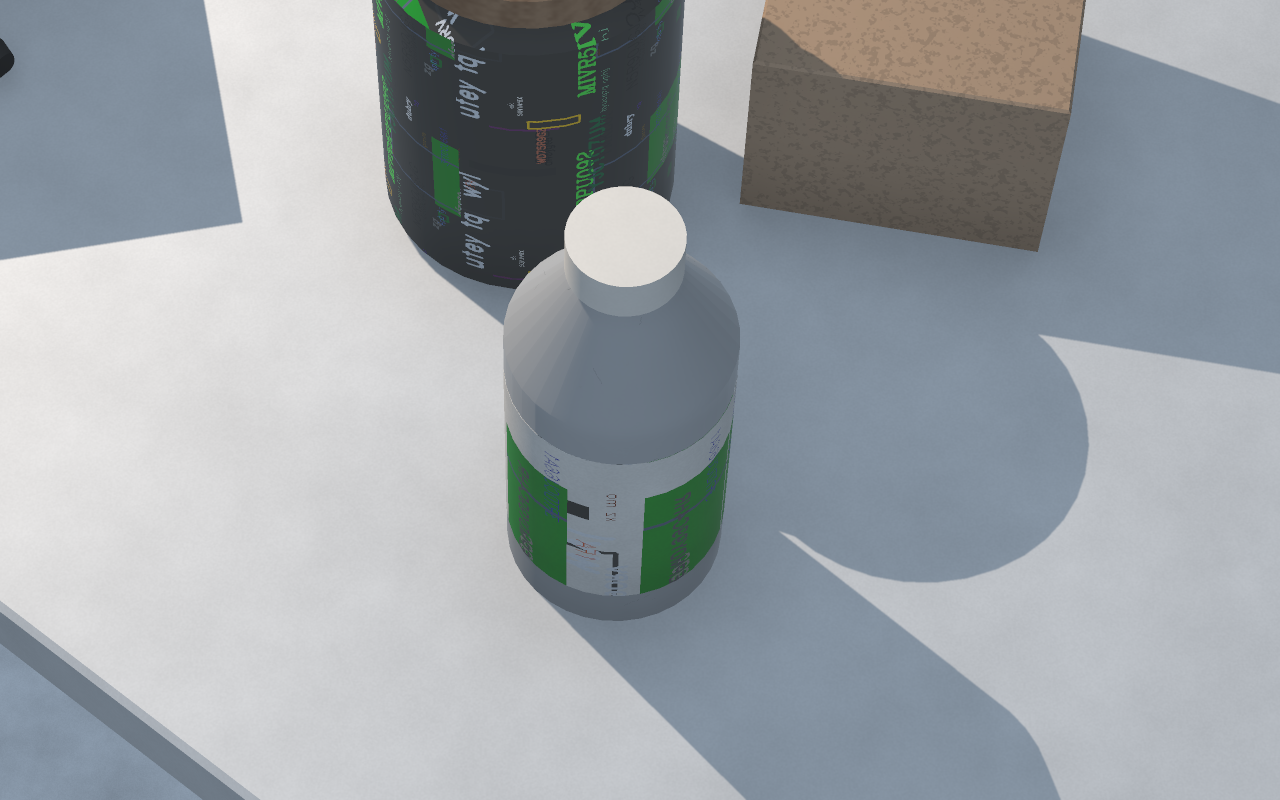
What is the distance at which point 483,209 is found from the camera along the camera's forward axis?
0.871 m

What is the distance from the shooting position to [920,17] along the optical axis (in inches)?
34.61

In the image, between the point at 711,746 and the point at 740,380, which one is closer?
the point at 711,746

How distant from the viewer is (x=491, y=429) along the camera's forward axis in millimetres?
884

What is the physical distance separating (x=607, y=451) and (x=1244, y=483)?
213 mm

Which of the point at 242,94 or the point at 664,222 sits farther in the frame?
the point at 242,94

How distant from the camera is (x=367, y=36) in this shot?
0.959 m

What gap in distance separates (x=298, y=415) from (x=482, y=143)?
0.336ft

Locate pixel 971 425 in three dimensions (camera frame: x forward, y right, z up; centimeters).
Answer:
(88.9, 9.7, -0.7)

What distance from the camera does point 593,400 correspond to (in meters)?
0.763

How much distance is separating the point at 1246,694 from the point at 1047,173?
0.161m

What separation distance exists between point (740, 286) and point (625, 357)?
0.528 ft

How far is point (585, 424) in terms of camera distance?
30.19 inches

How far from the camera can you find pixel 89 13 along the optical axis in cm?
96.1

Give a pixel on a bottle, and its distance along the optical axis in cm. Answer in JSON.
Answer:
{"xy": [618, 411], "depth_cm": 76.4}

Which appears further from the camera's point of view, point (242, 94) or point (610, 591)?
point (242, 94)

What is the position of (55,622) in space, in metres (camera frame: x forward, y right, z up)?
(0.848, -0.163, -0.062)

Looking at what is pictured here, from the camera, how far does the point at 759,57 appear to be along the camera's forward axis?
0.870 metres
